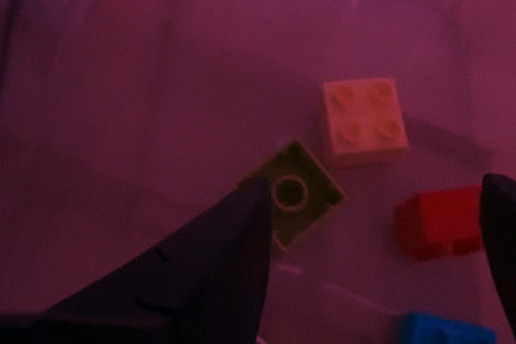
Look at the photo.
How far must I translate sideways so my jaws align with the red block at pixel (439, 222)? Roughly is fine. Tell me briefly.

30 millimetres to the right, approximately.

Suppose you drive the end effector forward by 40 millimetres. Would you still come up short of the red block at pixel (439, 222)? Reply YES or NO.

YES

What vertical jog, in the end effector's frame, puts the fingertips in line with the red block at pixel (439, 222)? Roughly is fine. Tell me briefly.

A correction of 57 millimetres down.

